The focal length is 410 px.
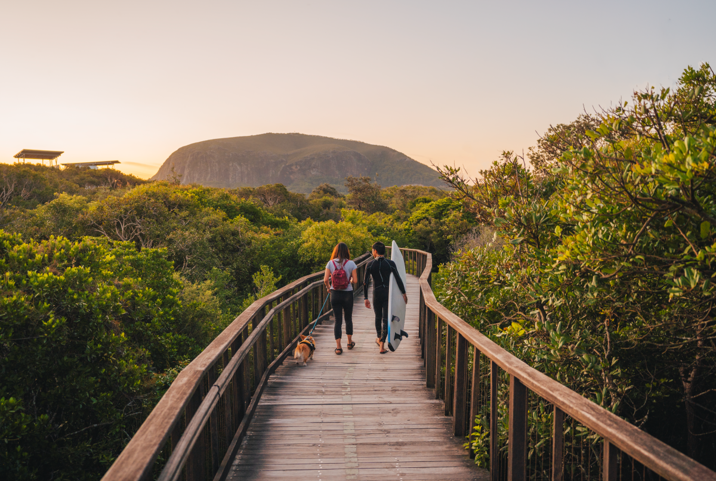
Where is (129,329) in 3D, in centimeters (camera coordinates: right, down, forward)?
(-359, 141, 638)

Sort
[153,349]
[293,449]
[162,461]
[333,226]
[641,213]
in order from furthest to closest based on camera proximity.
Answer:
1. [333,226]
2. [153,349]
3. [162,461]
4. [293,449]
5. [641,213]

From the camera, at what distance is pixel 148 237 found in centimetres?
1883

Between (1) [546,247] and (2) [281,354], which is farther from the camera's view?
(2) [281,354]

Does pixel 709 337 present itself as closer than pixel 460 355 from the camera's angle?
Yes

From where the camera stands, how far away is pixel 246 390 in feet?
12.0

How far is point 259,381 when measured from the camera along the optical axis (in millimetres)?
4324

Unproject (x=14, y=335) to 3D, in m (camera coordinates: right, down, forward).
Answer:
(-3.65, 1.01, 4.31)

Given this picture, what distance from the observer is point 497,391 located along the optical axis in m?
2.69

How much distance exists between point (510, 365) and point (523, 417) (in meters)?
0.30

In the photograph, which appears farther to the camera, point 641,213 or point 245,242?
point 245,242

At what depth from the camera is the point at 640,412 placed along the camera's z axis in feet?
13.3

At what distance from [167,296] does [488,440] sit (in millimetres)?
7979

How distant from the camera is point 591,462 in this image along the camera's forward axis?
12.1 ft

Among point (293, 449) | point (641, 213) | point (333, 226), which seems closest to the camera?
point (641, 213)

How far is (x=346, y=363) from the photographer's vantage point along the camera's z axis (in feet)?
18.4

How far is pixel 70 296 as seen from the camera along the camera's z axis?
5.00m

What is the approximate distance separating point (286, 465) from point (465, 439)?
4.81 ft

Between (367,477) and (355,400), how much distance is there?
147 cm

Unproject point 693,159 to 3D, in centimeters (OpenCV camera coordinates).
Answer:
(149, -36, 180)

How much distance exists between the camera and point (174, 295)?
9523 mm

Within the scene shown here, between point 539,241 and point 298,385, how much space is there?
120 inches

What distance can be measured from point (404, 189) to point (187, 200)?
157 feet
